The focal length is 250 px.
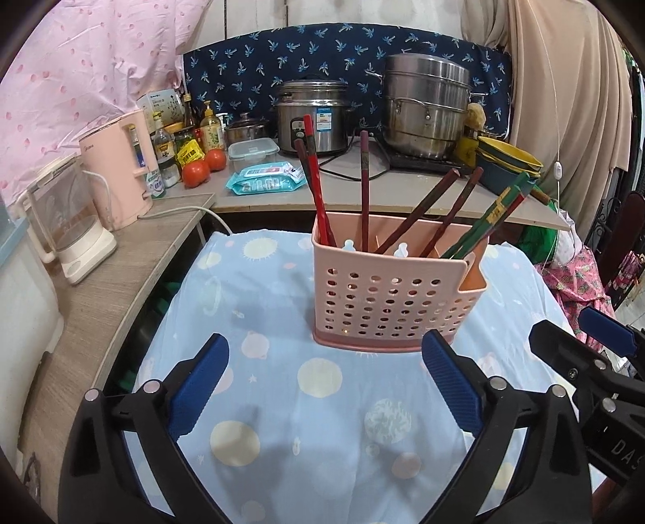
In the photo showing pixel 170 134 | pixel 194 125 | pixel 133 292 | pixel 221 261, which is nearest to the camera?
pixel 133 292

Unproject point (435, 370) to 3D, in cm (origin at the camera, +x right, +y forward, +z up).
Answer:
(4.9, 9.3, -4.7)

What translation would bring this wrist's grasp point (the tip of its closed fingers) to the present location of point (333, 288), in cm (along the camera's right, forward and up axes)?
(1.0, 9.8, 1.0)

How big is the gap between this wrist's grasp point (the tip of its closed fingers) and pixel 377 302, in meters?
0.11

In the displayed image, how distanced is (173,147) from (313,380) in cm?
83.9

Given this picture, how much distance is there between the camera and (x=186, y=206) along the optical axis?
44.9 centimetres

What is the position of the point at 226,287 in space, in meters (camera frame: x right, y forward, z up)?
(-0.144, 0.350, -0.038)

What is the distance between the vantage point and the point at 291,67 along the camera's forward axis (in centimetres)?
75.9

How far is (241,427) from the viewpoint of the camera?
0.668ft

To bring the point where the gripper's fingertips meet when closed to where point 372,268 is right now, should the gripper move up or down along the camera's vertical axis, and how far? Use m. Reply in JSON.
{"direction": "up", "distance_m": 0.029}

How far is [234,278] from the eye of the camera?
1.197 ft

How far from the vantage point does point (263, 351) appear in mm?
275

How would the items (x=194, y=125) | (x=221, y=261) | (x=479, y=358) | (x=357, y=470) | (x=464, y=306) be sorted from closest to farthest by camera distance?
(x=357, y=470) → (x=464, y=306) → (x=479, y=358) → (x=221, y=261) → (x=194, y=125)

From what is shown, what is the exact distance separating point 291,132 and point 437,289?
26.24 inches

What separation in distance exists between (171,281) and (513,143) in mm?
1286

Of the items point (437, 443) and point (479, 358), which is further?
point (479, 358)

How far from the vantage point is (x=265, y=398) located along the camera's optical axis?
23.1cm

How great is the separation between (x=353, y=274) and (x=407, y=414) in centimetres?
16.4

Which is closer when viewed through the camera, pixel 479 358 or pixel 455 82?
pixel 479 358

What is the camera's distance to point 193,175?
599mm

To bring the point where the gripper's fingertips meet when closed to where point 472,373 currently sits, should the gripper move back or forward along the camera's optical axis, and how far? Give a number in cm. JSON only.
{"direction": "back", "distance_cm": 6.0}

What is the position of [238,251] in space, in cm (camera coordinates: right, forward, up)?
(-14.7, 41.4, 1.7)

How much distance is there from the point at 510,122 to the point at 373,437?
3.902 ft

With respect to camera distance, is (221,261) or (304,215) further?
(304,215)

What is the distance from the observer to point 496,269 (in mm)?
389

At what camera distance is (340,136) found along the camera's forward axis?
73.8 cm

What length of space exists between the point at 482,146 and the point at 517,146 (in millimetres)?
435
